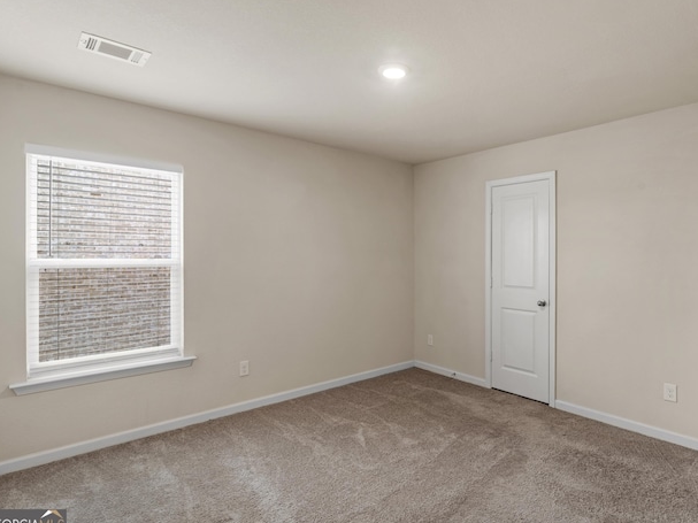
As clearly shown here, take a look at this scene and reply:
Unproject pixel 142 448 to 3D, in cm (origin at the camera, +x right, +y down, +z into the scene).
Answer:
(-143, 130, 291)

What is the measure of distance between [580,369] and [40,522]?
3829 millimetres

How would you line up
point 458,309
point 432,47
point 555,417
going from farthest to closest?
point 458,309
point 555,417
point 432,47

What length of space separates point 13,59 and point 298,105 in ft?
5.43

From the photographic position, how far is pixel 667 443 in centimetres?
299

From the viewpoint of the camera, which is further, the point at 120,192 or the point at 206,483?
the point at 120,192

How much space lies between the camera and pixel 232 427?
10.8ft

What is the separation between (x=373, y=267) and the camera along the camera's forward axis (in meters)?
4.63

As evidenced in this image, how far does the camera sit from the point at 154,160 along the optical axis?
123 inches

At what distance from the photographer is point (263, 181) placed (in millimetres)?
3727

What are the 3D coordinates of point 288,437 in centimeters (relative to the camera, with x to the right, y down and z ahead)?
(-45, 131, 311)

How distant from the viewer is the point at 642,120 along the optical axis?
3.15 metres

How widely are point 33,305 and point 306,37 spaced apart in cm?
237

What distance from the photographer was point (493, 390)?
4.19 m

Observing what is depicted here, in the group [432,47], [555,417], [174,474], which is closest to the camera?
[432,47]

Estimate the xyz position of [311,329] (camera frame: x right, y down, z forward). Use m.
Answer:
(-0.37, 0.66, 4.09)

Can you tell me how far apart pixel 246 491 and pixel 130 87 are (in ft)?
8.59

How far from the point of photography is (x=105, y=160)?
291cm

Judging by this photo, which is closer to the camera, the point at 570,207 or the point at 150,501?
the point at 150,501

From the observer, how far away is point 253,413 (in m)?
3.57

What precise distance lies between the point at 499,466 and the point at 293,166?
2943mm

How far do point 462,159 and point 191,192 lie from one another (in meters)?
2.78
